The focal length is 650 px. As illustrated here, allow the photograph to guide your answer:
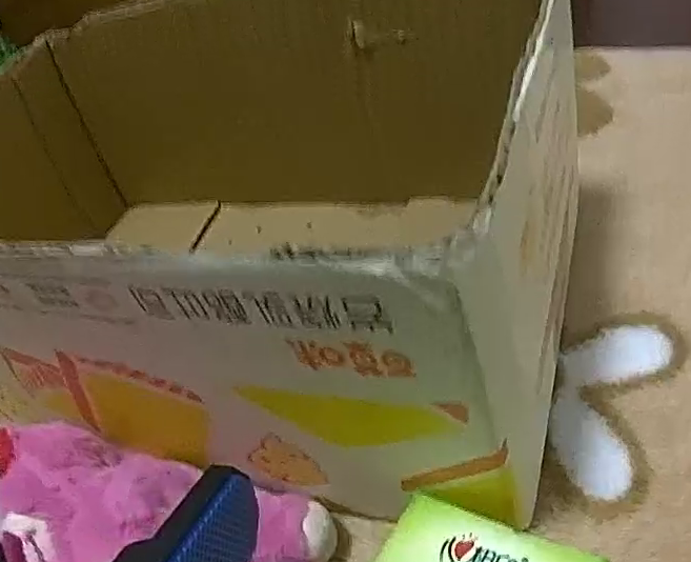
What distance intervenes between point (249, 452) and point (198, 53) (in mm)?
165

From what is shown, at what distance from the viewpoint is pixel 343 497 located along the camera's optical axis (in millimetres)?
176

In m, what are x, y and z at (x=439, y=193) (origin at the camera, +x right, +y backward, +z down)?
(0.038, -0.267, -0.036)

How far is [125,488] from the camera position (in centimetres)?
15.3

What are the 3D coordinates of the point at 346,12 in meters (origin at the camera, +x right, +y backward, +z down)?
(-0.004, -0.221, -0.096)

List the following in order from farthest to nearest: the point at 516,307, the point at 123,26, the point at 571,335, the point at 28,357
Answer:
the point at 123,26 → the point at 571,335 → the point at 28,357 → the point at 516,307

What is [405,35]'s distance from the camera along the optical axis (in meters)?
0.220

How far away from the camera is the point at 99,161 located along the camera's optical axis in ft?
1.058

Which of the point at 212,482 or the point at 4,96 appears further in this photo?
the point at 4,96

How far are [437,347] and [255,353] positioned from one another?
0.040 metres

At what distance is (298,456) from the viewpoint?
164 mm

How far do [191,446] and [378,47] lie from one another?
0.490 feet

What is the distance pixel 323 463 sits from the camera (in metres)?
0.163

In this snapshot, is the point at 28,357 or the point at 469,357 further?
the point at 28,357

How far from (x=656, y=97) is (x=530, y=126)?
0.206 metres

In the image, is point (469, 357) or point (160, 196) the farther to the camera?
point (160, 196)

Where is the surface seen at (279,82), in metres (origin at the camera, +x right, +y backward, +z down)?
(-0.029, -0.253, -0.078)

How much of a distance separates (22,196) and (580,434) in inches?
10.24

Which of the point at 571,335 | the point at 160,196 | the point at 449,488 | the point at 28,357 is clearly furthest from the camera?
the point at 160,196

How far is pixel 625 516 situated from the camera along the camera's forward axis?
157 millimetres

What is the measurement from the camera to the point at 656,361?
0.188 metres

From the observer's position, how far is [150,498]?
154 mm

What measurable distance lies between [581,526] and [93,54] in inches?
10.78
